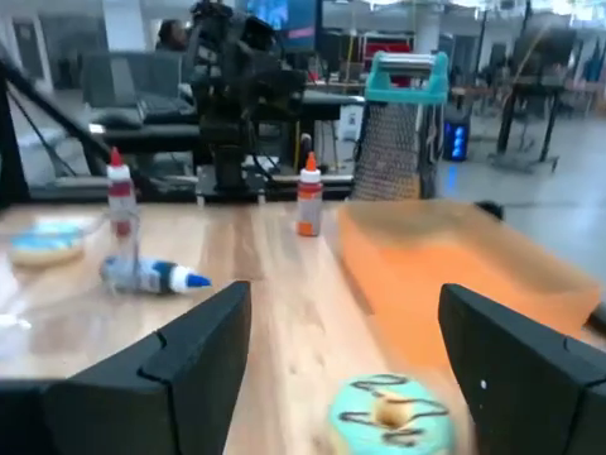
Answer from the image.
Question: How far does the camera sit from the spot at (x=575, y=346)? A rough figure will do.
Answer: 3 inches

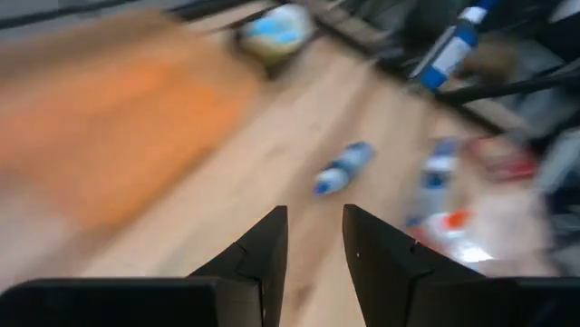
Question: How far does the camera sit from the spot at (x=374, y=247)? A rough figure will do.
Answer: 3 inches

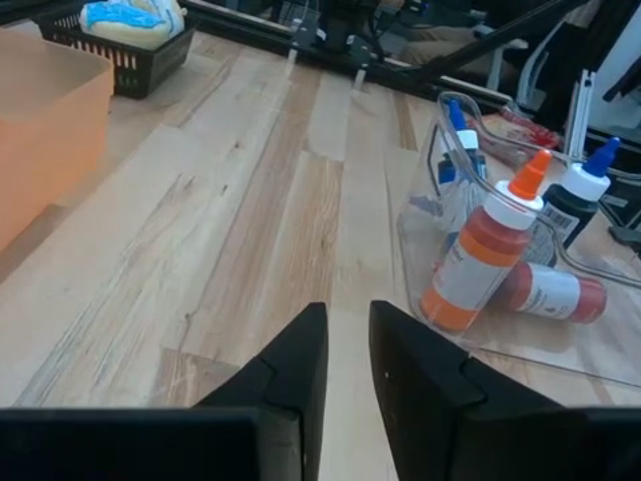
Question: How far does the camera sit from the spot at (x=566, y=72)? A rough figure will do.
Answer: 26 inches

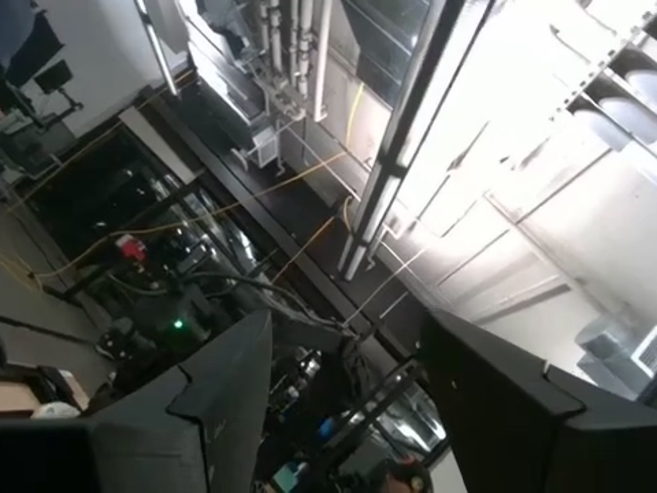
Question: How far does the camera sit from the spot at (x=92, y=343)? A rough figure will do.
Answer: 152 inches

